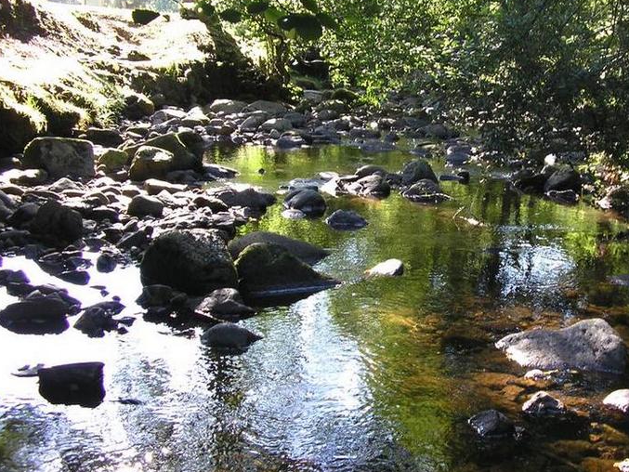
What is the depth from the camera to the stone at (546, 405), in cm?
540.2
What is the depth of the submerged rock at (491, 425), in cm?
505.1
